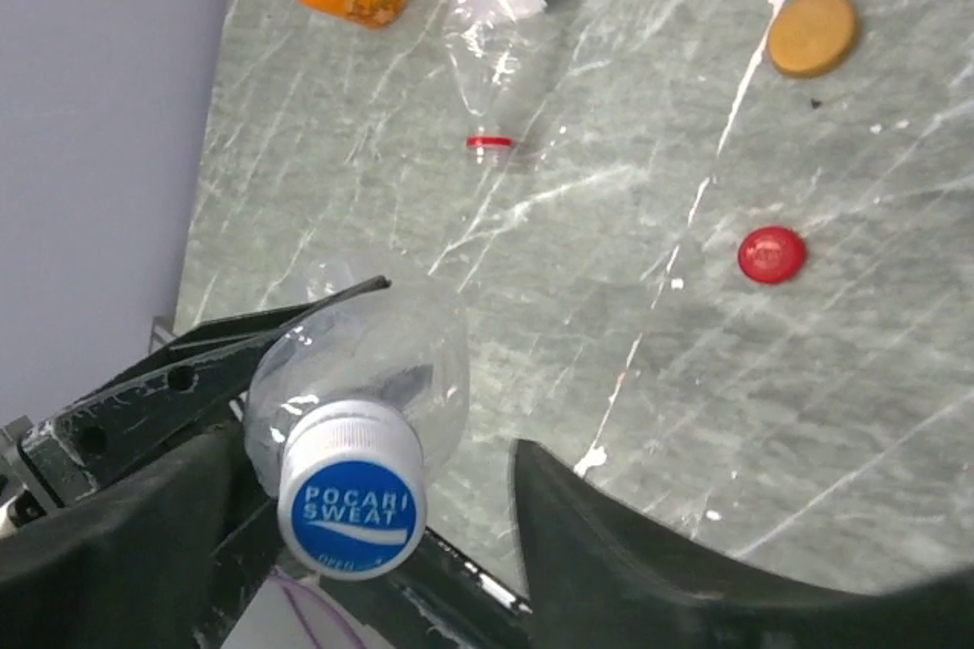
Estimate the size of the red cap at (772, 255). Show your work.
Physical size ≈ 3.1 cm
Opposite edges: (772, 225), (772, 283)
Apparent size = 283 - 225 = 58 px
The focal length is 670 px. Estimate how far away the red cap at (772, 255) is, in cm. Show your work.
Distance = focal length · physical size / apparent size = 670 · 3.1 / 58 = 35.8 cm
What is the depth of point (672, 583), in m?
0.068
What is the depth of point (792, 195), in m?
0.358
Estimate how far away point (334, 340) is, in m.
0.172
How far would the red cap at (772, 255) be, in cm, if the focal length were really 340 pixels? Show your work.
Distance = focal length · physical size / apparent size = 340 · 3.1 / 58 = 18.2 cm
